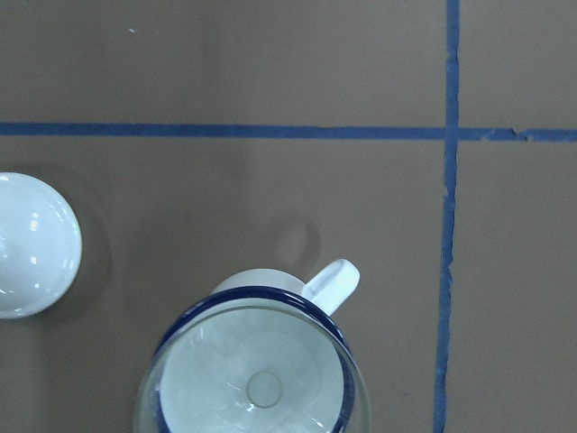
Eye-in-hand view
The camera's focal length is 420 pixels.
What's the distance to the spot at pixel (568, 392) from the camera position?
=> approx. 32.5 centimeters
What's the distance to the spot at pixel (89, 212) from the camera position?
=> approx. 31.6 centimeters
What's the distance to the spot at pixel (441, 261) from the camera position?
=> approx. 31.9 centimeters
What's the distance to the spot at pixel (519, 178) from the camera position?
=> approx. 31.6 centimeters
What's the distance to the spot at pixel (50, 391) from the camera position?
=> approx. 32.1 centimeters
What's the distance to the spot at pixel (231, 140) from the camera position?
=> approx. 31.3 centimeters
